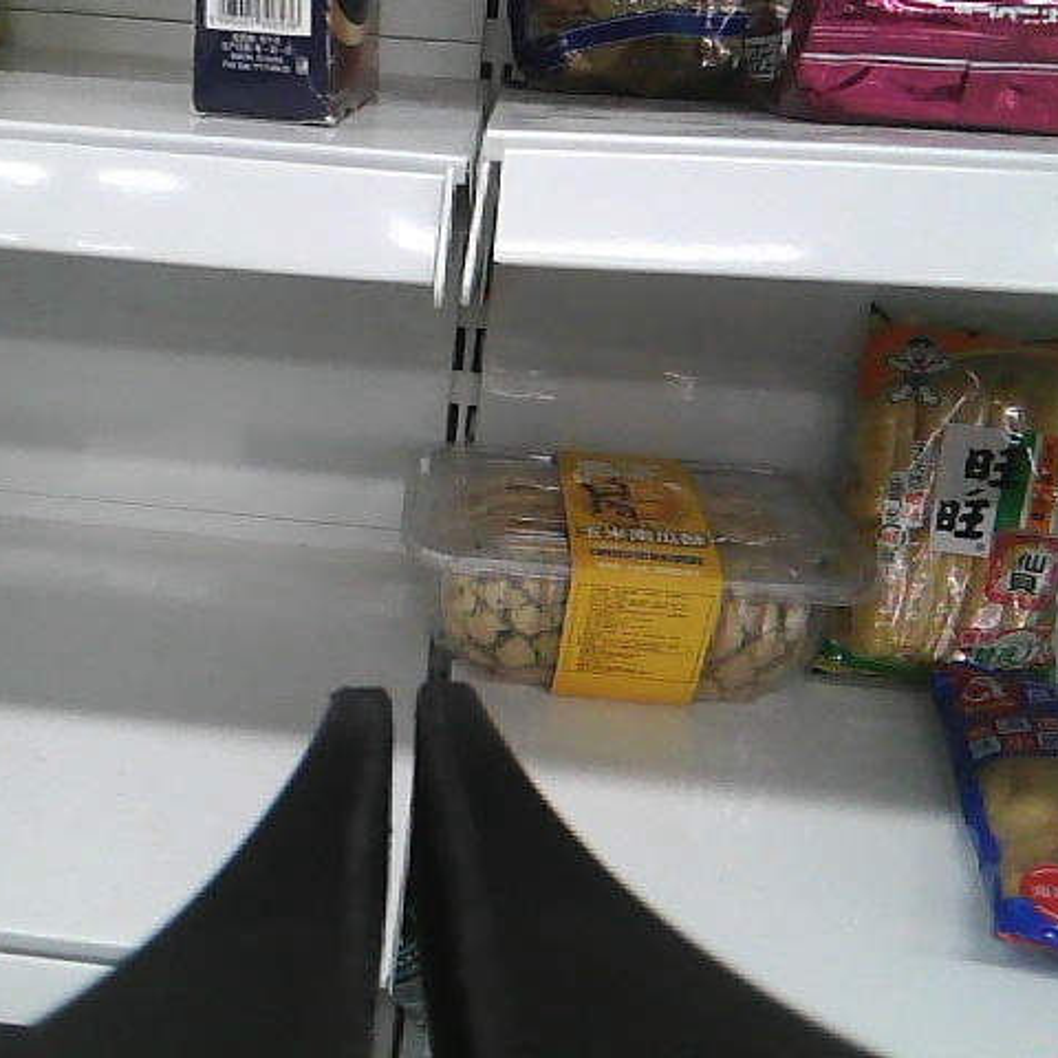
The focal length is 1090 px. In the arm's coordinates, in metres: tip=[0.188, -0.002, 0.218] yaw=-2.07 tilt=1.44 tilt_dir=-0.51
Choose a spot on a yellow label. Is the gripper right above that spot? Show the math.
Yellow label: pixel (646, 571)
Spot straight below the gripper: (397, 767)
Gap right in the image ~ 0.137 m
Gap up in the image ~ 0.353 m
Image right, in the arm's axes = (cos(yaw), sin(yaw)) = (cos(-2.07), sin(-2.07)) = (-0.479, -0.878)
Image up, in the arm's axes = (-sin(yaw), cos(yaw)) = (0.878, -0.479)
Move = gap right * image right + gap up * image up = 0.137 * (-0.479, -0.878) + 0.353 * (0.878, -0.479) = (0.244, -0.289) m
Goal = tip + move = (0.188, -0.002) + (0.244, -0.289) = (0.432, -0.291) m
Length of the move = sqrt(0.244**2 + (-0.289)**2) = 0.378 m
Lined up (within 0.02 m)? 0.378 >= 0.02, so no
